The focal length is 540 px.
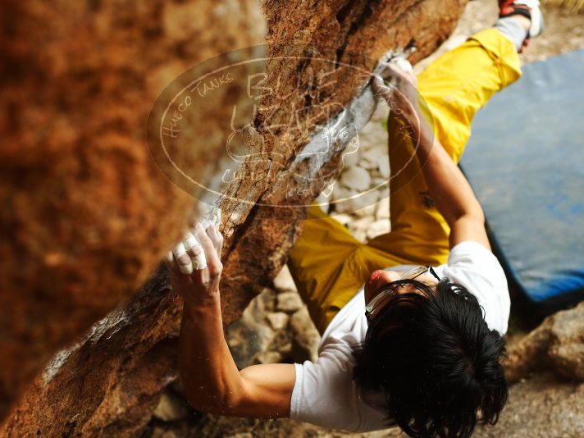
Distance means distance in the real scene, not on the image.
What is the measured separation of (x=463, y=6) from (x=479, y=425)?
1.66 metres

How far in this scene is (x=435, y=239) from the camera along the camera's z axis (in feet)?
6.61

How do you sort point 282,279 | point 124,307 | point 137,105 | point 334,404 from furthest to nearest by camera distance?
point 282,279 → point 334,404 → point 124,307 → point 137,105

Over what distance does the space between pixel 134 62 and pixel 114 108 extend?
0.05 meters

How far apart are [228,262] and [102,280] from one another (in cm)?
114

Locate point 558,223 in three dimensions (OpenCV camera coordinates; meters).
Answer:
(1.38, 0.02, 2.81)

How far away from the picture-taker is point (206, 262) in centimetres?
112

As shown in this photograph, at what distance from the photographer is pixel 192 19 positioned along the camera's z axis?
0.58m

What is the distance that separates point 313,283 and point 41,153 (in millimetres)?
1630

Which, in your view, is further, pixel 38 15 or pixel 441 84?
pixel 441 84

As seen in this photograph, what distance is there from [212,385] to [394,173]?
86cm

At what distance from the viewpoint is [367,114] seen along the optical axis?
1798 mm

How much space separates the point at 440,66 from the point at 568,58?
6.06 ft

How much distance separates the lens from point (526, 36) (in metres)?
2.27

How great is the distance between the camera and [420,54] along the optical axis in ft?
7.34

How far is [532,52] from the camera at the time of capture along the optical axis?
4378 mm

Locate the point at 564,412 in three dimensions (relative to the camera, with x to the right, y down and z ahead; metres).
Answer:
(0.97, 0.69, 1.94)

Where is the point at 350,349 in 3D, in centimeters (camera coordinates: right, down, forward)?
(18, 39, 163)

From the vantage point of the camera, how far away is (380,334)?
4.74 feet

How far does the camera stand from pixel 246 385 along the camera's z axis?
1.45 metres

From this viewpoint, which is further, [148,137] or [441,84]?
[441,84]

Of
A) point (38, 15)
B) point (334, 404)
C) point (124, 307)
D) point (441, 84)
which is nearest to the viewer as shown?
point (38, 15)

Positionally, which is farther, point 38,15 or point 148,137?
point 148,137
